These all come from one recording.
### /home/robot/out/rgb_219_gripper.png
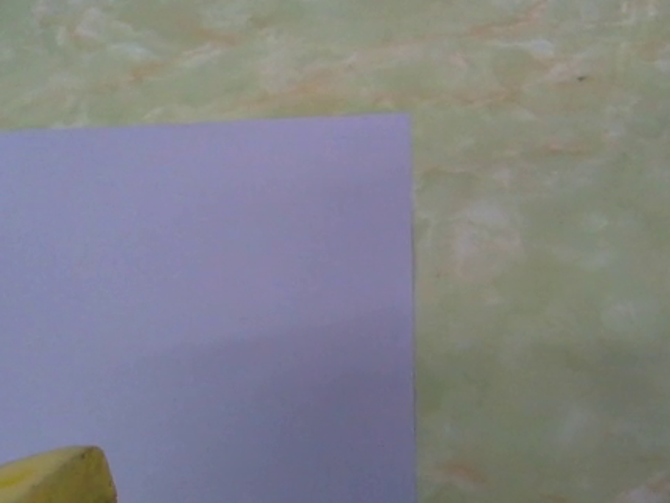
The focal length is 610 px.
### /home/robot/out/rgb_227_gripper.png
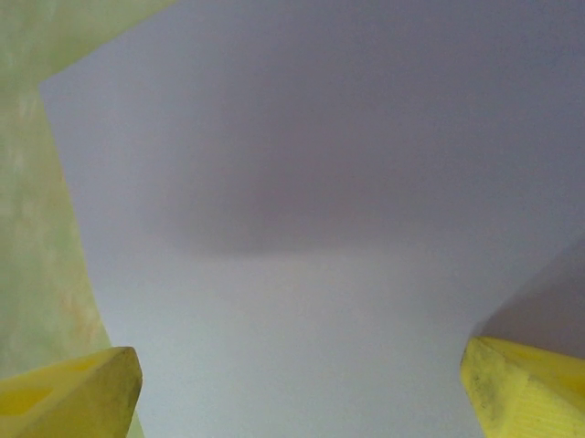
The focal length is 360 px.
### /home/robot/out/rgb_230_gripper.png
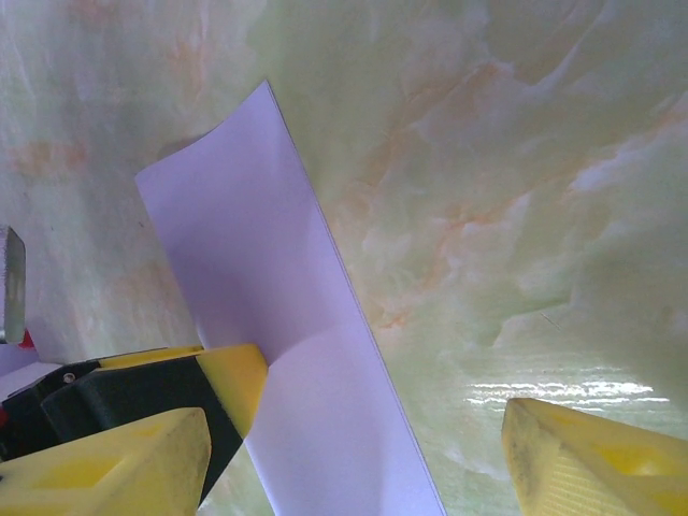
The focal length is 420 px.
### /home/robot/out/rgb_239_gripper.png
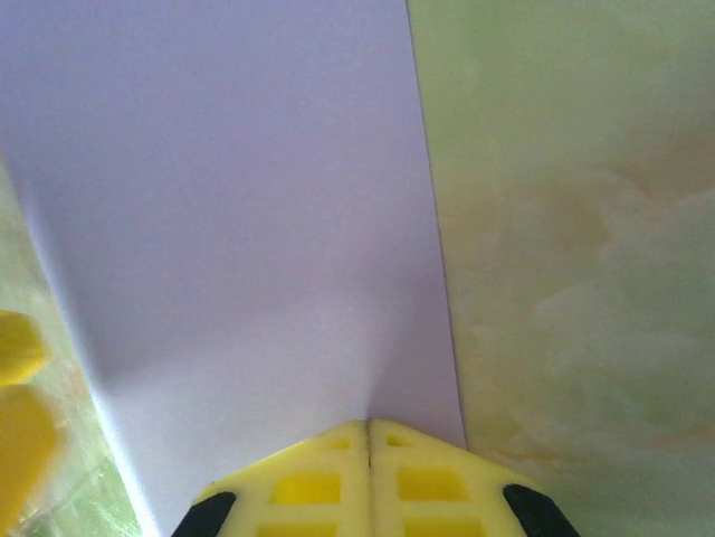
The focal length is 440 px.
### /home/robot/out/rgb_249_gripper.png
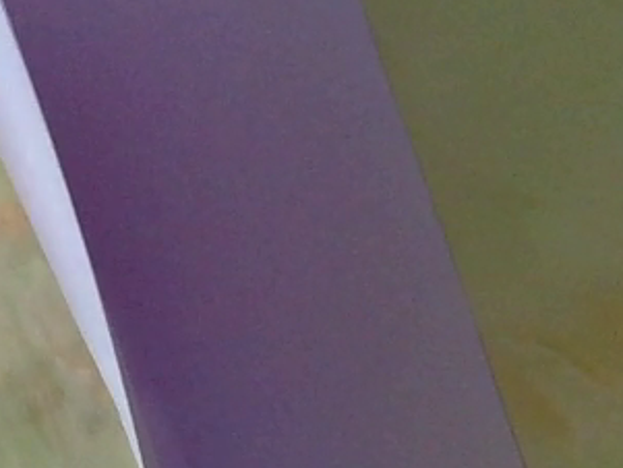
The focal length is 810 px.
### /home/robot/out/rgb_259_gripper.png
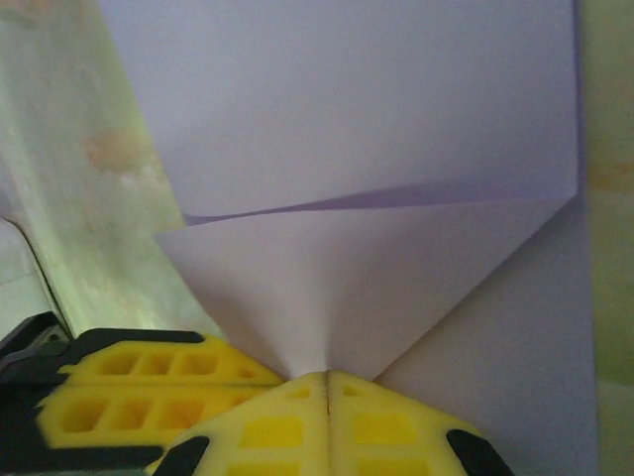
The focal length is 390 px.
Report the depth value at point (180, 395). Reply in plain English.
I'd say 10.3 centimetres.

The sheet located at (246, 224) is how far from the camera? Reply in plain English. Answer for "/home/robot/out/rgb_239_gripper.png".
Maybe 9.5 centimetres.

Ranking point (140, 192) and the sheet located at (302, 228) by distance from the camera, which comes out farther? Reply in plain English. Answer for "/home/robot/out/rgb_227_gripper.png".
I think point (140, 192).

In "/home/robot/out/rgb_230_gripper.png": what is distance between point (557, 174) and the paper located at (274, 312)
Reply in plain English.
It comes to 12.8 centimetres.

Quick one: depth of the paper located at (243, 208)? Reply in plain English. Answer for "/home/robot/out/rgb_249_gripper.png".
10.7 centimetres.

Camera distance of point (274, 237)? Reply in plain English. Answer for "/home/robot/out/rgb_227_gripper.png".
It's about 11.1 centimetres away.

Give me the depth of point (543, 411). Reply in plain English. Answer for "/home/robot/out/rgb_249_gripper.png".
Estimated at 8.1 centimetres.

